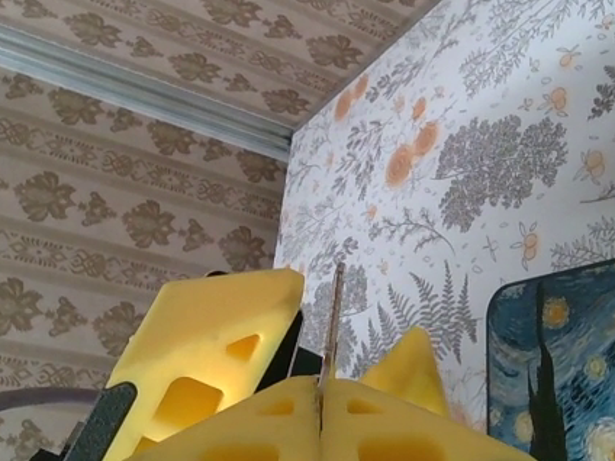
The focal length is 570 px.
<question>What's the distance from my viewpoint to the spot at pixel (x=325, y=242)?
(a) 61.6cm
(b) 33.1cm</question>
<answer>(a)</answer>
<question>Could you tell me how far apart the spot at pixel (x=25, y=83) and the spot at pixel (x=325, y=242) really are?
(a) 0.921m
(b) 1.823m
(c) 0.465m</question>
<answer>(c)</answer>
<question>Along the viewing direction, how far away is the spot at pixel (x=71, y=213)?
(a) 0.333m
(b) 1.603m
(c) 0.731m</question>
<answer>(c)</answer>
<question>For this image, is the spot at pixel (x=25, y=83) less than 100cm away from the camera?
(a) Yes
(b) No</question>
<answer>(a)</answer>
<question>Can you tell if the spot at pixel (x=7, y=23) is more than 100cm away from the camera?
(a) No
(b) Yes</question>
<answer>(a)</answer>
